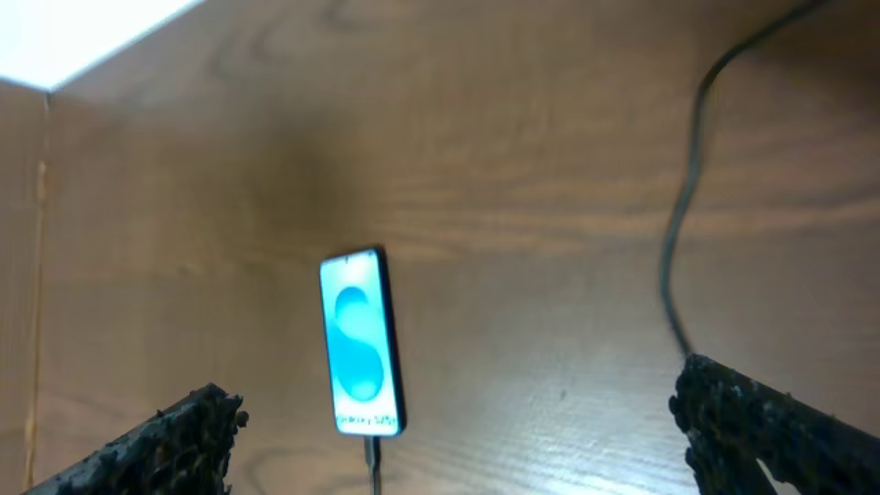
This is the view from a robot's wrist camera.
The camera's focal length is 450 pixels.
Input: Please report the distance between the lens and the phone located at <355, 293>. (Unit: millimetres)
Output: About 399 millimetres from the camera.
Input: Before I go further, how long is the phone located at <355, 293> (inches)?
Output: Roughly 6.3 inches.
